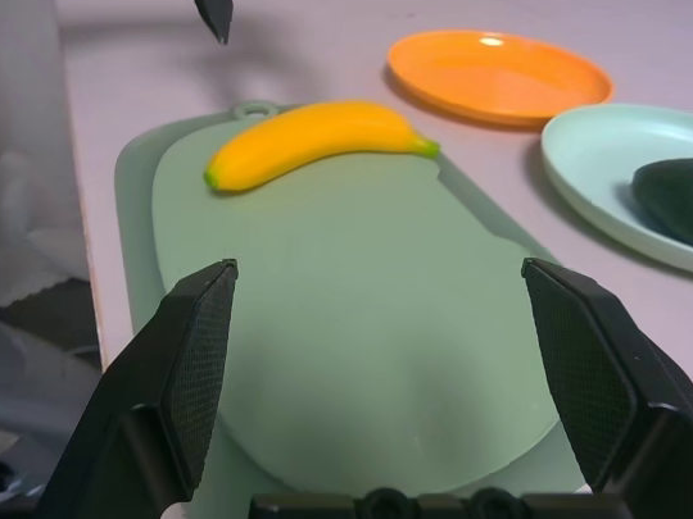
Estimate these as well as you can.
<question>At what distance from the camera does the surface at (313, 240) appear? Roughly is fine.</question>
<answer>~27 centimeters</answer>
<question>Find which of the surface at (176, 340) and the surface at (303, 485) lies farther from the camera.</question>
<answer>the surface at (303, 485)</answer>
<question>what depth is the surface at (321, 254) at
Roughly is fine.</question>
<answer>~26 centimeters</answer>
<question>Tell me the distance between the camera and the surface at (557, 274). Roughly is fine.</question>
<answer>~11 centimeters</answer>
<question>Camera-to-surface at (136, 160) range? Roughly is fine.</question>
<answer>~31 centimeters</answer>
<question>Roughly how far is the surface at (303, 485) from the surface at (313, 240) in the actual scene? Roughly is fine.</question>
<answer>~13 centimeters</answer>
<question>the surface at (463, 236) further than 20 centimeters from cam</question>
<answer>yes</answer>
